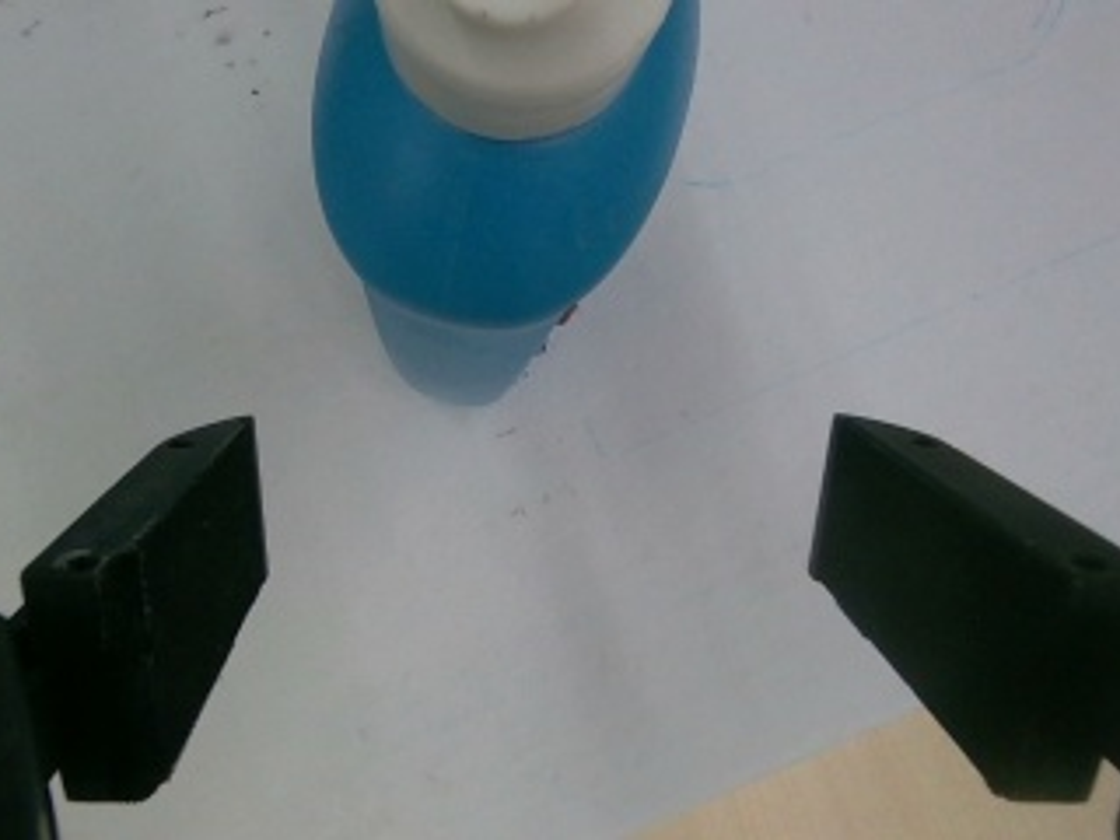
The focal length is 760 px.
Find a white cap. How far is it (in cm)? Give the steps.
Location: (516, 64)
Edges: (397, 70), (631, 70)
Size in pixels = 631 - 397 = 234 px
True size ≈ 2.7 cm
Depth = focal length × true size / size in pixels = 760 × 2.7 / 234 = 8.8 cm
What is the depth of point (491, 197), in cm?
9.7
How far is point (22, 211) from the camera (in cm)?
26.3
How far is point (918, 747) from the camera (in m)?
0.262
